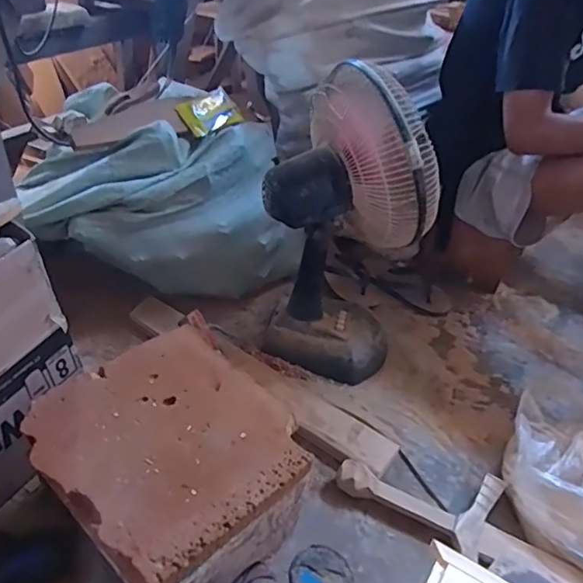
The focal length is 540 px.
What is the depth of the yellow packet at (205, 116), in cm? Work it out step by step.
Opposite edges: (183, 123), (235, 103)
True size: about 12.4 cm
Apparent size = sqrt((235 - 183)^2 + (123 - 103)^2) = 56 px
Depth = focal length * true size / apparent size = 540 * 12.4 / 56 = 119.6 cm
